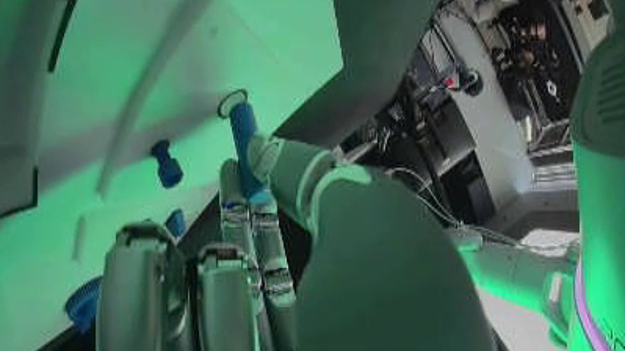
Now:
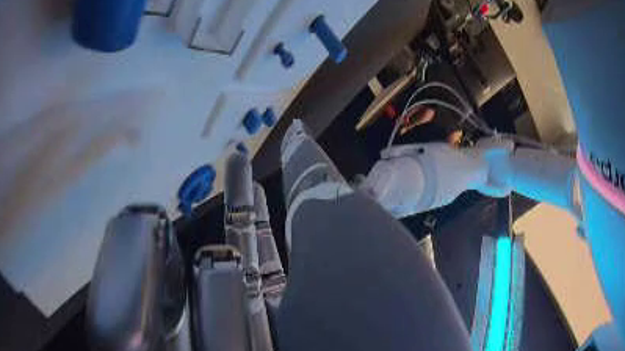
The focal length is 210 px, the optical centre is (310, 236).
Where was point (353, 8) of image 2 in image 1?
[302, 74]
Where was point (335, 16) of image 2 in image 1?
[271, 86]
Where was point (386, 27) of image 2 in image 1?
[350, 100]
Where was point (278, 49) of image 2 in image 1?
[154, 149]
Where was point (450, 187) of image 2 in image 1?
hidden
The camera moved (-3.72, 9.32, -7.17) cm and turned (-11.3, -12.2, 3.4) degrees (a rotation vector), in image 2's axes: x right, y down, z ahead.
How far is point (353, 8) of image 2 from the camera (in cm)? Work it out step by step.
In image 1: (302, 74)
Lens distortion: too large to triangulate
Depth by eye: about 20.4 cm
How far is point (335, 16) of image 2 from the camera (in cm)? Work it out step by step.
In image 1: (271, 86)
Lens distortion: too large to triangulate
Depth by eye: about 19.7 cm
